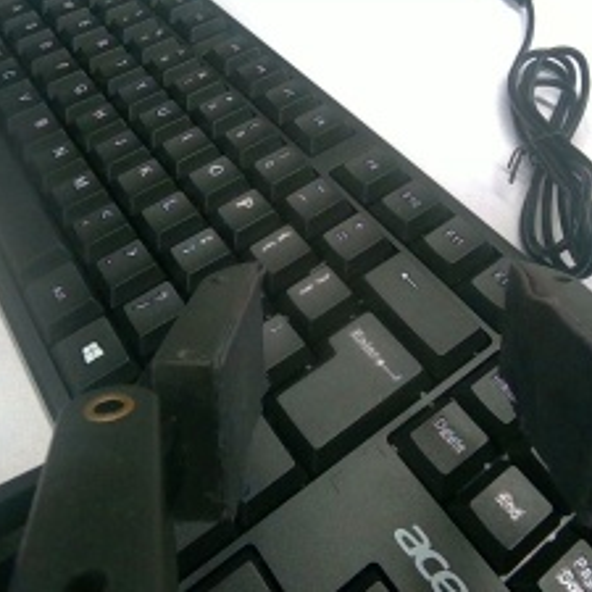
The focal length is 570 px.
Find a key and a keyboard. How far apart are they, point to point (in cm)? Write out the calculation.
Key: at (414, 298), depth ≈ 15.2 cm
Keyboard: at (153, 161), depth ≈ 18.8 cm
Offset in the image plane ≈ 9.1 cm
Depth offset = 18.8 − 15.2 = 3.6 cm
Total distance = √(offset in the image plane² + depth offset²) = √(9.1² + 3.6²) = 9.8 cm
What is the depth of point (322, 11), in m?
0.278
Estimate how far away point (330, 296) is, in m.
0.153
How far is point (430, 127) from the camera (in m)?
0.227
